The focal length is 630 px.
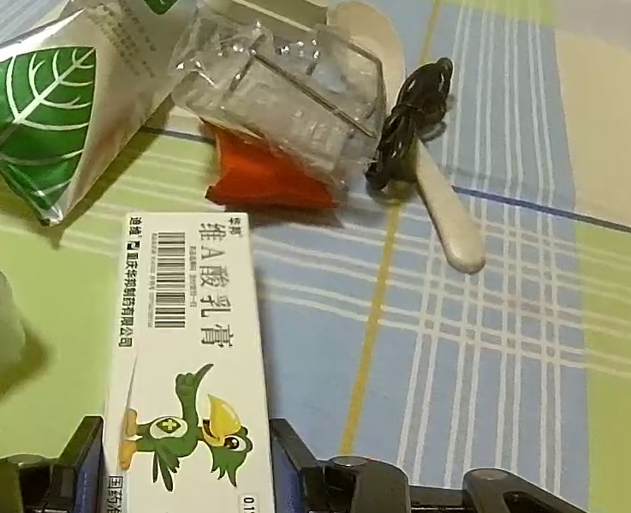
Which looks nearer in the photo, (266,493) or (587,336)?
(266,493)

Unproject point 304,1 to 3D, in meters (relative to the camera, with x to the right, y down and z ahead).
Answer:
(-0.002, -0.121, 0.289)

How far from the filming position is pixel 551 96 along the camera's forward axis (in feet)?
1.024

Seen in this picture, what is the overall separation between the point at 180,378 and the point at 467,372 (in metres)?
0.100

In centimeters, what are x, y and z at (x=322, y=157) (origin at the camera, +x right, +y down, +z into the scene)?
(0.3, -3.6, 23.0)

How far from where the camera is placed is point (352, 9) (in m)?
0.304

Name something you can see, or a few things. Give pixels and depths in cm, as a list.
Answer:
- white ointment box (186,331): 14.6 cm

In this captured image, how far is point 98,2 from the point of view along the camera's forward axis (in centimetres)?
24.9

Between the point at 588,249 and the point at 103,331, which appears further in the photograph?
the point at 588,249

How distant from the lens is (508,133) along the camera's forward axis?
285 mm

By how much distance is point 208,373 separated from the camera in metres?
0.138

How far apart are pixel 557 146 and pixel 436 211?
3.46 inches

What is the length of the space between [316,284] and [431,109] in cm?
10.5

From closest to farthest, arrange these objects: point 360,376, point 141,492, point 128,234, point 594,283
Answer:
point 141,492 < point 128,234 < point 360,376 < point 594,283

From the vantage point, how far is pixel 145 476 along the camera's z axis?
119 millimetres

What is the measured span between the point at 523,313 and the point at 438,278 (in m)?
0.033

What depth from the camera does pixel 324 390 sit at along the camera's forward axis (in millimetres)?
189

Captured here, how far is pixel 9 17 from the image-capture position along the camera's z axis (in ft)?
1.103
